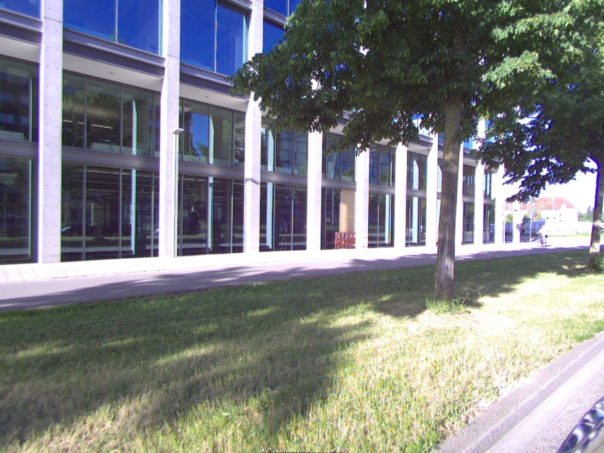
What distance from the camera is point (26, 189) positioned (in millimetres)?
12828

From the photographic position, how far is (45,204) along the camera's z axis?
11.5 m

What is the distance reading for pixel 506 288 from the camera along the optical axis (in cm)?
837

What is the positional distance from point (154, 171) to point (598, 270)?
16.5 meters

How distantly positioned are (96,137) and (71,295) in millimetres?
21596

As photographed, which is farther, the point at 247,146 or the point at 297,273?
the point at 247,146

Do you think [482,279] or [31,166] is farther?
[31,166]

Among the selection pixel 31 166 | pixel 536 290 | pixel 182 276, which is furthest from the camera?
pixel 31 166

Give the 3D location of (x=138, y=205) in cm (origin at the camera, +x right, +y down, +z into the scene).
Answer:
(-728, -89, 1666)

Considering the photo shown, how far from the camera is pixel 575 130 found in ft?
39.5

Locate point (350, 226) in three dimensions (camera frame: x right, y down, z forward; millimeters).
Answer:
(3054, -7, 23411)

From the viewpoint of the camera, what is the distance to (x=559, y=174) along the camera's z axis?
14927 millimetres

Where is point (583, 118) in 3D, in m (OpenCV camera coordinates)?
(8.28, -3.06, 10.99)

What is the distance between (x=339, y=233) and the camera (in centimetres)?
2218

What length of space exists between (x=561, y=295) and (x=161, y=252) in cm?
1243

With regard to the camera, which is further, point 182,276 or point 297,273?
point 297,273

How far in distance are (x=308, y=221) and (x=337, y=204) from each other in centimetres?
434

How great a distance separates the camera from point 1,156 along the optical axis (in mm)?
12336

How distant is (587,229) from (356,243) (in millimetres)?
46040

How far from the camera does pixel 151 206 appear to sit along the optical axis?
15.4m

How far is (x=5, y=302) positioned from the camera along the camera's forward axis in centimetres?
667

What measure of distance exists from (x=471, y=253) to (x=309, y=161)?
9578mm

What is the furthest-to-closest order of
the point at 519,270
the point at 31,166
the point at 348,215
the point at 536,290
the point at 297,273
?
the point at 348,215
the point at 31,166
the point at 519,270
the point at 297,273
the point at 536,290
